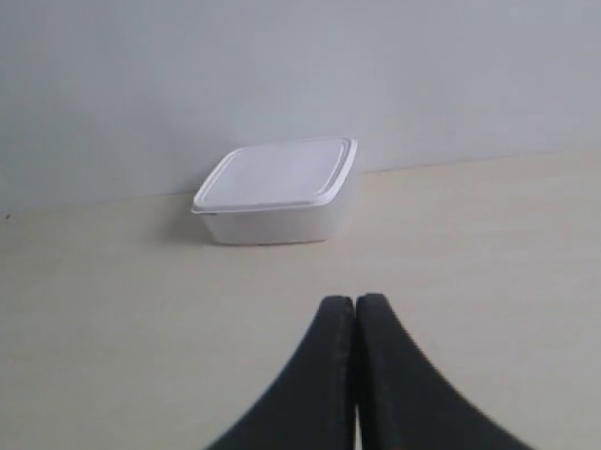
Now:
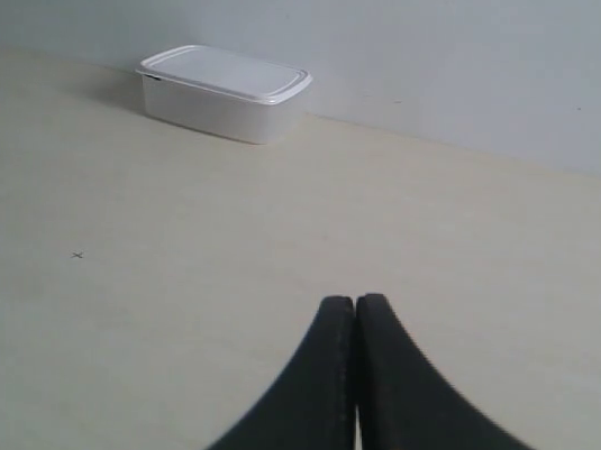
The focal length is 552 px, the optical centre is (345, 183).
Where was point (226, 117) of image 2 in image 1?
[290, 225]
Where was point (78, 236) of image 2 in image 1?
[200, 431]
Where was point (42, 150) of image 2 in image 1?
[140, 329]
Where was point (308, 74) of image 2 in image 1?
[352, 142]
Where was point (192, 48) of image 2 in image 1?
[234, 157]
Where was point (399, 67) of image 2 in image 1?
[441, 104]
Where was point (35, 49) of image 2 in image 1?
[100, 199]
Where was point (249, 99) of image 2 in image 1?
[305, 204]
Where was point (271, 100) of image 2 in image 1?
[326, 198]
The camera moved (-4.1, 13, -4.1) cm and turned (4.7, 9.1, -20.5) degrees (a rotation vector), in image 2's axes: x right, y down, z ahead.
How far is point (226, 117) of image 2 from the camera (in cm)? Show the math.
Same point in image 1: (290, 225)
Lens distortion: small
With the camera's turn undone = (290, 225) rotated by (-4.7, -9.1, 20.5) degrees = (180, 233)
Shift in y = 233 - 117 = 116 px
Pixels from centre = 233 - 183 = 50 px
Depth = (focal length * move down - pixels from centre * move ahead) / shift = (552 * 13 - 50 * (-4.1)) / 116 = (7176 - (-205)) / 116 = 7381 / 116 = 63.6 cm
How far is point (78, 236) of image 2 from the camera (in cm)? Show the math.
Same point in image 1: (200, 431)
Lens distortion: small
With the camera's turn undone = (200, 431) rotated by (-4.7, -9.1, 20.5) degrees = (-2, 415)
Shift in y = 415 - 236 = 179 px
Pixels from centre = 415 - 183 = 232 px
Depth = (focal length * move down - pixels from centre * move ahead) / shift = (552 * 13 - 232 * (-4.1)) / 179 = (7176 - (-951.2)) / 179 = 8127.2 / 179 = 45.4 cm
